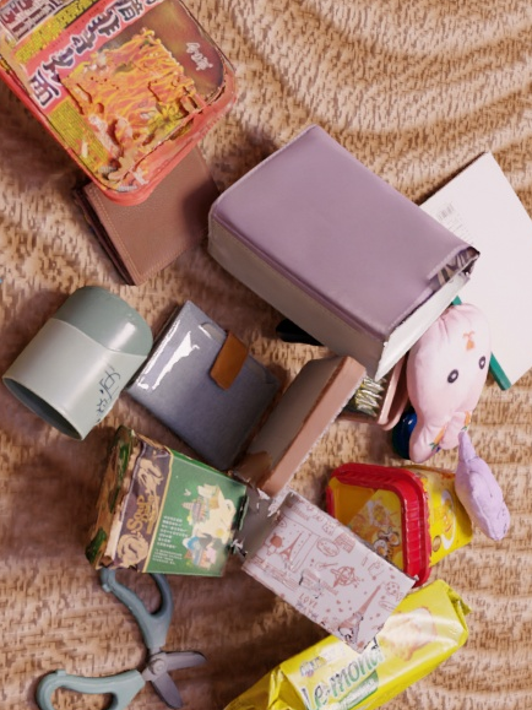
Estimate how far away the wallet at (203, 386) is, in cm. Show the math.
Endpoints: (155, 345), (259, 427)
Real size ≈ 11.9 cm
Apparent size = sqrt((259 - 155)^2 + (427 - 345)^2) = 132 px
Focal length ≈ 1120 px
Depth = focal length * real size / apparent size = 1120 * 11.9 / 132 = 101.0 cm
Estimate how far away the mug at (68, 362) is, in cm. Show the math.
Endpoints: (130, 304), (38, 416)
Real size ≈ 11.9 cm
Apparent size = sqrt((130 - 38)^2 + (416 - 304)^2) = 145 px
Depth = focal length * real size / apparent size = 1120 * 11.9 / 145 = 91.9 cm
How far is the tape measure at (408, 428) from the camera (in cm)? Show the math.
Endpoints: (406, 407), (436, 452)
Real size ≈ 5.6 cm
Apparent size = sqrt((436 - 406)^2 + (452 - 407)^2) = 54 px
Depth = focal length * real size / apparent size = 1120 * 5.6 / 54 = 116.1 cm
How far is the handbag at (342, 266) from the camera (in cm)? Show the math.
Endpoints: (242, 175), (432, 323)
Real size ≈ 20.9 cm
Apparent size = sqrt((432 - 242)^2 + (323 - 175)^2) = 241 px
Depth = focal length * real size / apparent size = 1120 * 20.9 / 241 = 97.1 cm
